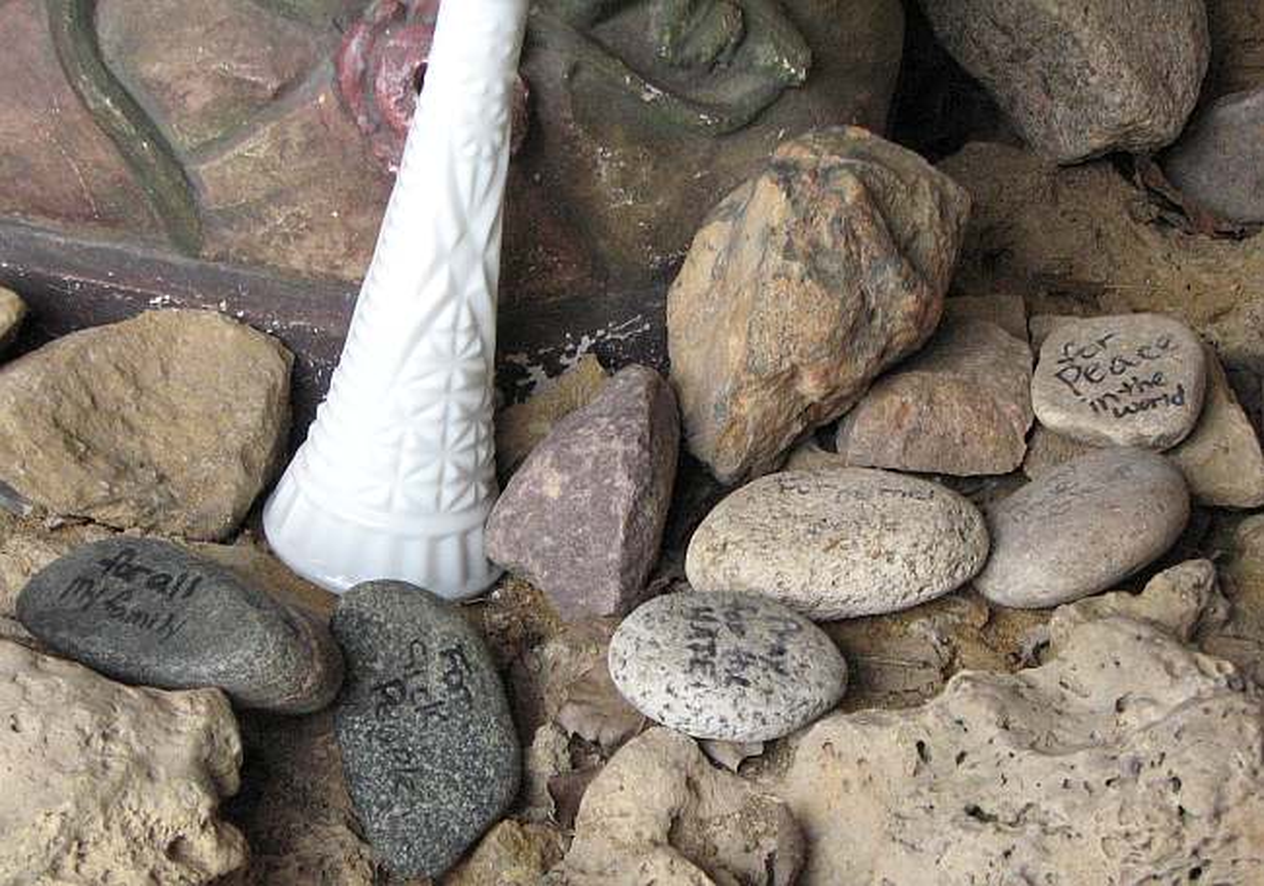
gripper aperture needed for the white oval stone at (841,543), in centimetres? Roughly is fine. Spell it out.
five centimetres
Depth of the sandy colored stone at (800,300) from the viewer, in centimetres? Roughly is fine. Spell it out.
seventy-nine centimetres
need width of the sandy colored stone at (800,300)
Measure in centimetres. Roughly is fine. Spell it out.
eight centimetres
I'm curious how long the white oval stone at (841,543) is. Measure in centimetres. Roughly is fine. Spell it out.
nine centimetres
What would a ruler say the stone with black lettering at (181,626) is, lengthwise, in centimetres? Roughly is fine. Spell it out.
ten centimetres
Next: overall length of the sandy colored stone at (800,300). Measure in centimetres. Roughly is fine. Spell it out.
twelve centimetres
